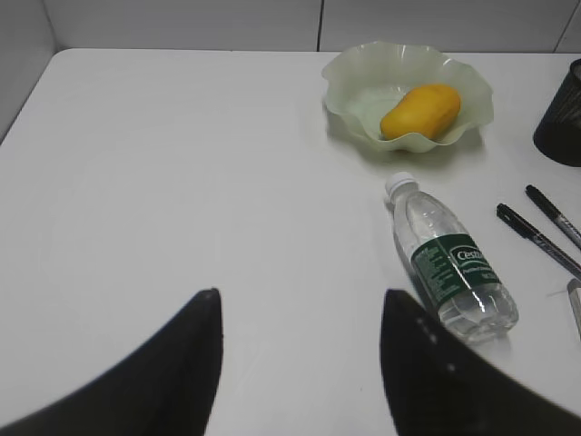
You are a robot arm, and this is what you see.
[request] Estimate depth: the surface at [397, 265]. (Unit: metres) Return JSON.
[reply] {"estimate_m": 0.428}
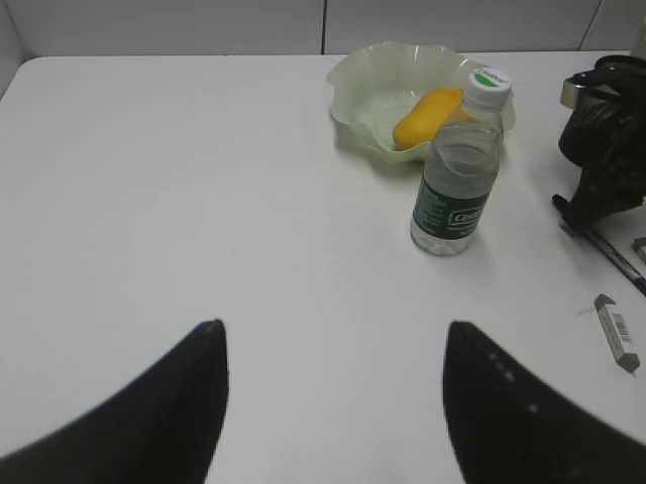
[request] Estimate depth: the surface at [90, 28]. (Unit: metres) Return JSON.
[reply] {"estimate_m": 0.638}
